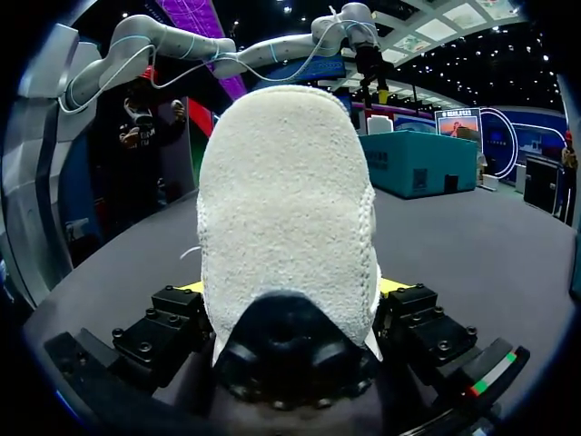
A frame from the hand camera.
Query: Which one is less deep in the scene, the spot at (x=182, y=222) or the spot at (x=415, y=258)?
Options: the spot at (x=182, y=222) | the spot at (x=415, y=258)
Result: the spot at (x=415, y=258)
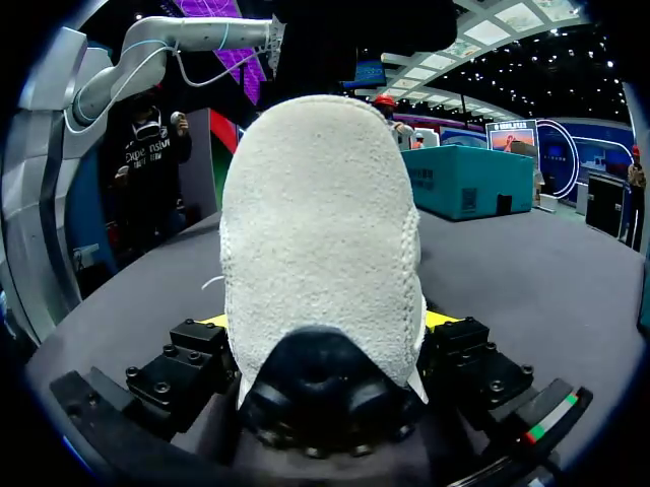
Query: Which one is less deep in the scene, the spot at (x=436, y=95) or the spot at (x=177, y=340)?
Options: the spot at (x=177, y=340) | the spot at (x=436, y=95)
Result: the spot at (x=177, y=340)
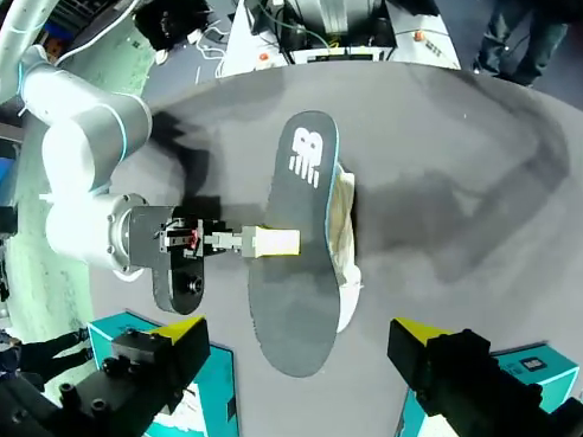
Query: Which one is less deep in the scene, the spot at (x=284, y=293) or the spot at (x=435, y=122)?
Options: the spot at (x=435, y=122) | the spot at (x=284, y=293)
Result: the spot at (x=284, y=293)
